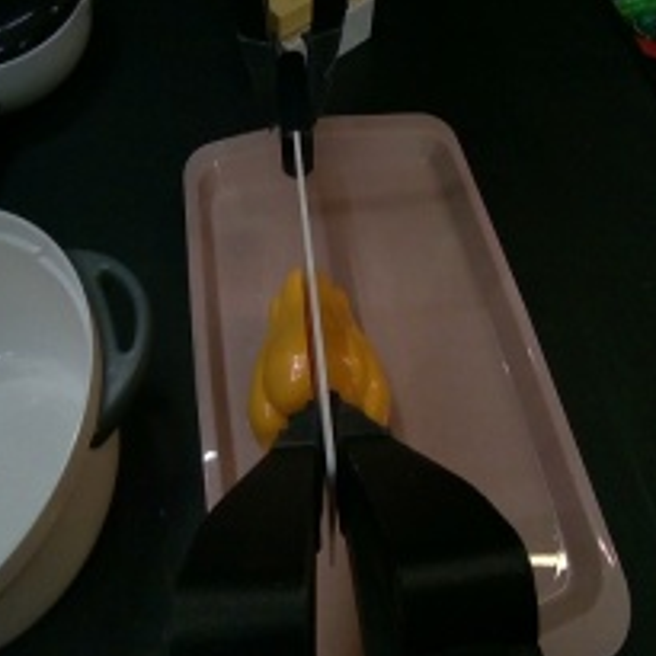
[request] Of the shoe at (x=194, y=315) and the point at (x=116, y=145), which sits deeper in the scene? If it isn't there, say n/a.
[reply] n/a
